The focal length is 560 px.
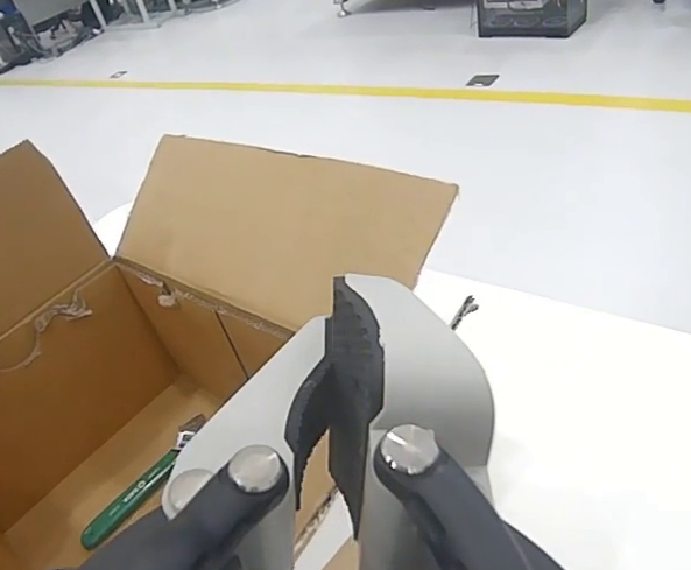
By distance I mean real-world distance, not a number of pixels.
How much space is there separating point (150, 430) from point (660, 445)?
43.6 cm

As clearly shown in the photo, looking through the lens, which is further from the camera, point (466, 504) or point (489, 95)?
point (489, 95)

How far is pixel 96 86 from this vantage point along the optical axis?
379.6cm

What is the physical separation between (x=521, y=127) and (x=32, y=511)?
2015 millimetres

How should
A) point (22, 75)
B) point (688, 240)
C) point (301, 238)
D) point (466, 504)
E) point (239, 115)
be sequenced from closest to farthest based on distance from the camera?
point (466, 504) < point (301, 238) < point (688, 240) < point (239, 115) < point (22, 75)

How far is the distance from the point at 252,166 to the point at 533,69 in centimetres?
235.7

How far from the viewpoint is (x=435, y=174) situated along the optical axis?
1.987 meters

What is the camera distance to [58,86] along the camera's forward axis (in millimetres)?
3998

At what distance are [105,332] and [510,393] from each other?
1.148 ft

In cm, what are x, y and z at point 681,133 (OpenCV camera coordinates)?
(109.7, -49.6, 183.8)

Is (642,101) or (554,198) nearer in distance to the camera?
(554,198)

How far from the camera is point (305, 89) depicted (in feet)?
9.407

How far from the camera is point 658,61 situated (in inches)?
88.77

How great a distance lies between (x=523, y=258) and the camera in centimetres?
155.0

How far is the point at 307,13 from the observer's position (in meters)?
3.889

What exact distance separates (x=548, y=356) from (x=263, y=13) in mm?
4255

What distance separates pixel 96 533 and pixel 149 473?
0.204 ft

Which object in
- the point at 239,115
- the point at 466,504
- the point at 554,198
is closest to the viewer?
the point at 466,504

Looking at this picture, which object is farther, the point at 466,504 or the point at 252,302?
the point at 252,302

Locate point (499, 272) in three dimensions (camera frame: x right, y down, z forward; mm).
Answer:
(410, -29, 1531)

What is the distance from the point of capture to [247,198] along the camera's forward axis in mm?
416

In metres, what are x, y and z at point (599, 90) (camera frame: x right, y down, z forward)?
(0.968, -0.744, 2.174)

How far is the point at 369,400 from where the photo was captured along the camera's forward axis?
0.102m
